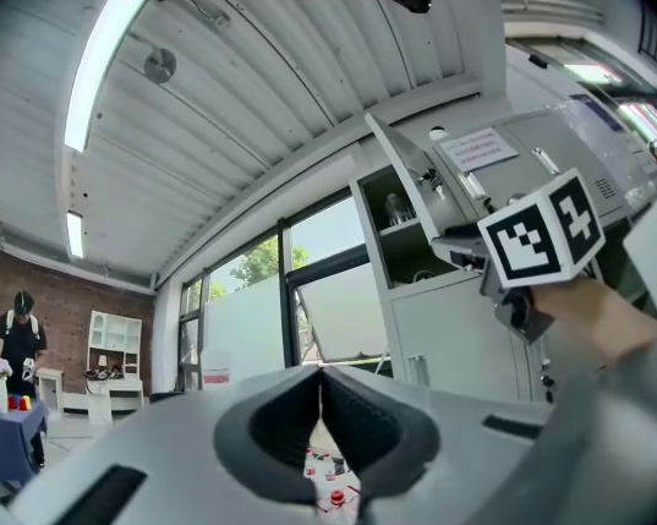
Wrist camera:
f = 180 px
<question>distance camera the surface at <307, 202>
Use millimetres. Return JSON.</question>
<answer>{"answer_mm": 1781}</answer>
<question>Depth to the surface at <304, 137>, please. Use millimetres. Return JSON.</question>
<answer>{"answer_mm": 1463}</answer>
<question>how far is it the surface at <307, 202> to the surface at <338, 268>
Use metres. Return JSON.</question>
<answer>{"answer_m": 0.775}</answer>
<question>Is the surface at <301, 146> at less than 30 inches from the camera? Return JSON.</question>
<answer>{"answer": false}</answer>
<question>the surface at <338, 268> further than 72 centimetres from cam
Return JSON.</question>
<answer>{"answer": true}</answer>
